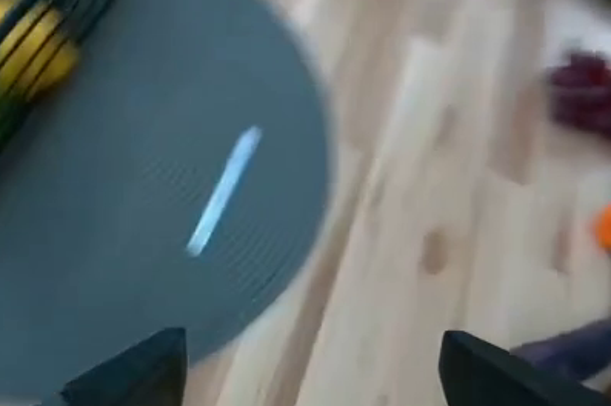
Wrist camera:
Prompt: Sideways bump of the purple eggplant with the gripper: trailing edge is right or left, camera view?
Response: left

Prompt: The purple eggplant would end up on which side, left or right, if the picture were turned through 180°?
Response: left

